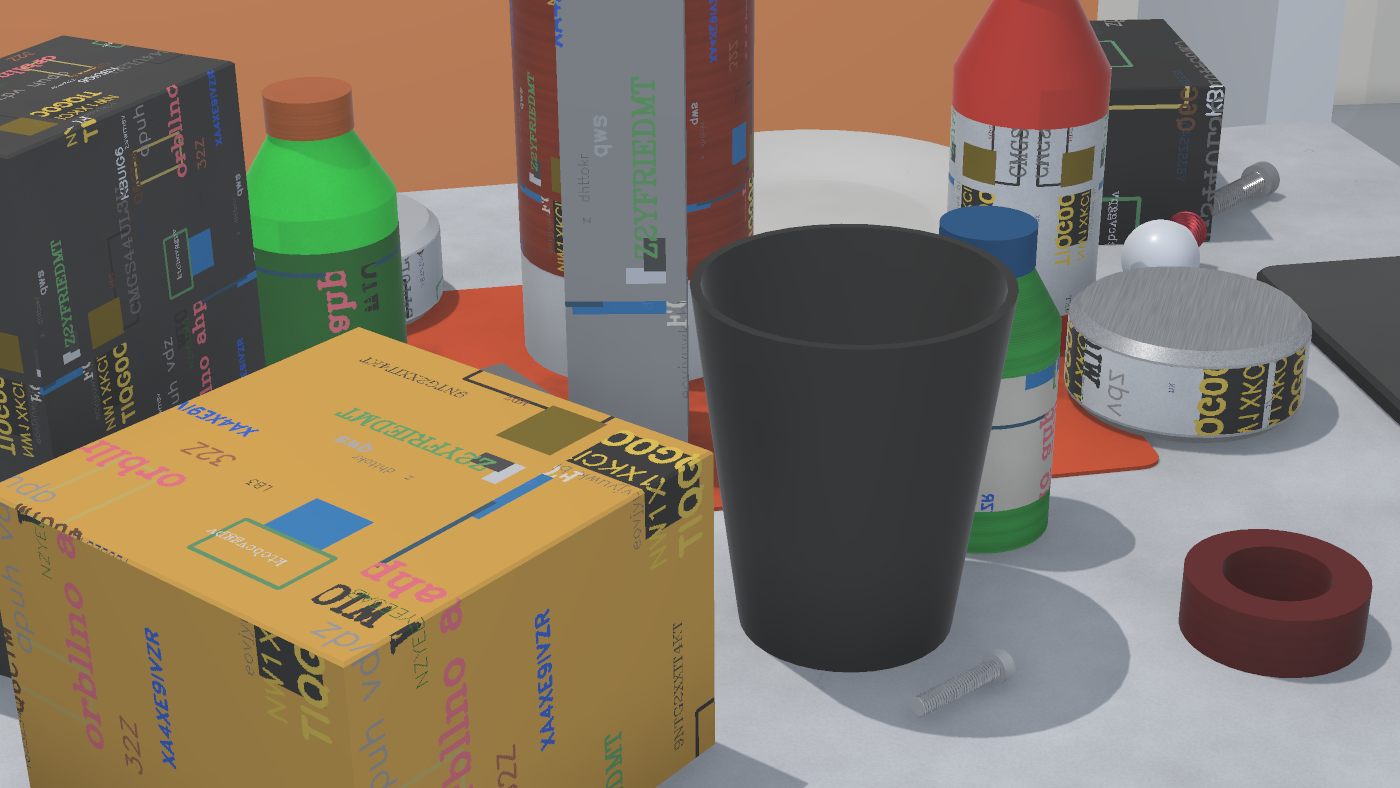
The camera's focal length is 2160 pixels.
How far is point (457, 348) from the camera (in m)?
0.828
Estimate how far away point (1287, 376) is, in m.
0.747
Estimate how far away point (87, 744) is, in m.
0.545
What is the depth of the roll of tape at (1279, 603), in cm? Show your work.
Real span ≈ 5.2 cm
Endpoints: (1181, 590), (1367, 616)
Span in pixels = √((1367 − 1181)² + (616 − 590)²) = 188 px
Depth = focal length × real span / span in pixels = 2160 × 5.2 / 188 = 59.7 cm
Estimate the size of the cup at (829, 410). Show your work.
Real span ≈ 13.1 cm
Endpoints: (780, 658), (866, 224)
Span in pixels = √((866 − 780)² + (658 − 224)²) = 442 px
